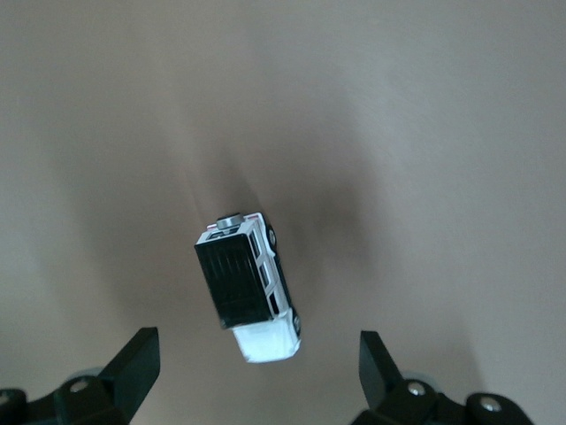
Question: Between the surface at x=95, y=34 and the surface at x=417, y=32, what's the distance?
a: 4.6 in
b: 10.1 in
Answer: b

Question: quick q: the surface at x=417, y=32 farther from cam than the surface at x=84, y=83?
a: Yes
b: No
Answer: b

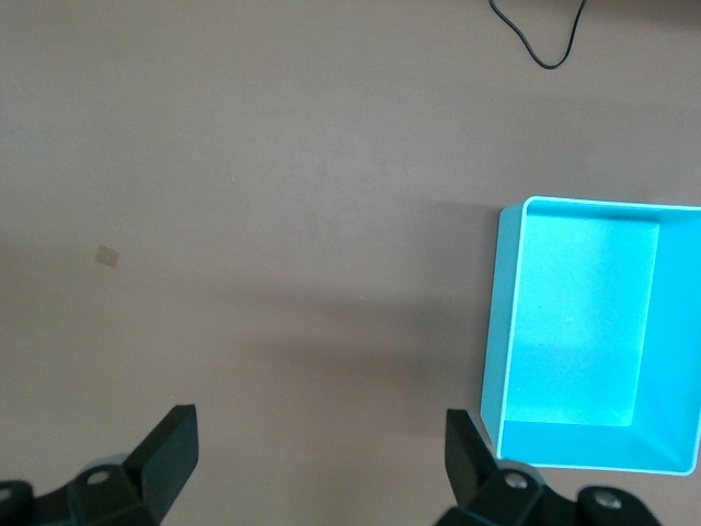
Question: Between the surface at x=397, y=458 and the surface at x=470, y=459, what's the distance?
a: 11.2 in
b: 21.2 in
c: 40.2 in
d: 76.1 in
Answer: b

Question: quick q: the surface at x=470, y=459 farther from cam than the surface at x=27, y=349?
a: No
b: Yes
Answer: a

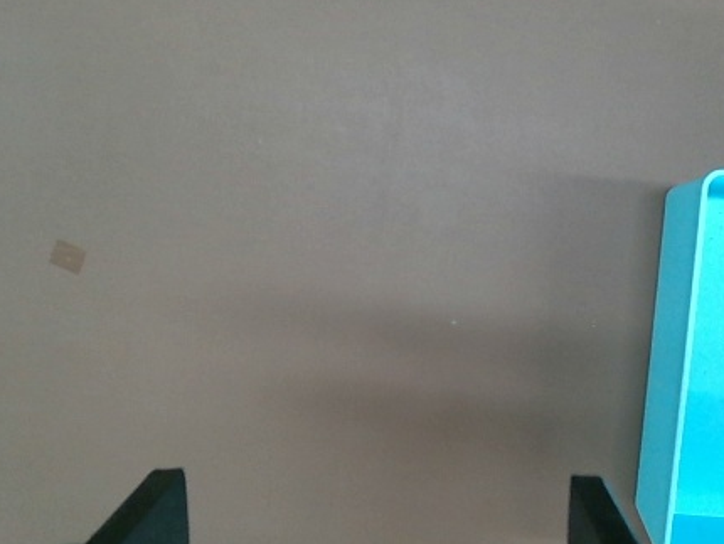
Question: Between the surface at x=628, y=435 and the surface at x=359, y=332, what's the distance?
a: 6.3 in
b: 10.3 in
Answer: b

